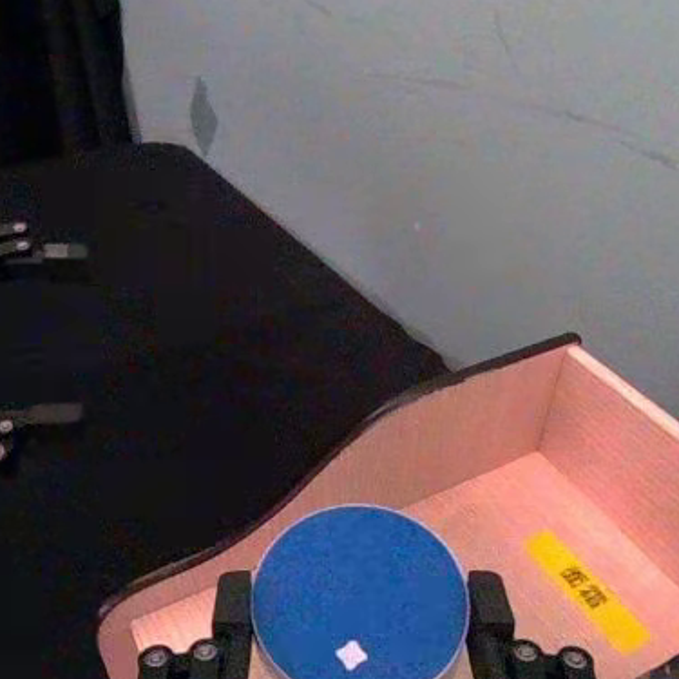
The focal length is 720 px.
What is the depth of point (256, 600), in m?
0.154
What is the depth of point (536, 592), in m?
0.242
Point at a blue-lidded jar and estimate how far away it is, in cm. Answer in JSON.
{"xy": [357, 627], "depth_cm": 15.1}
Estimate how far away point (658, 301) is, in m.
0.319
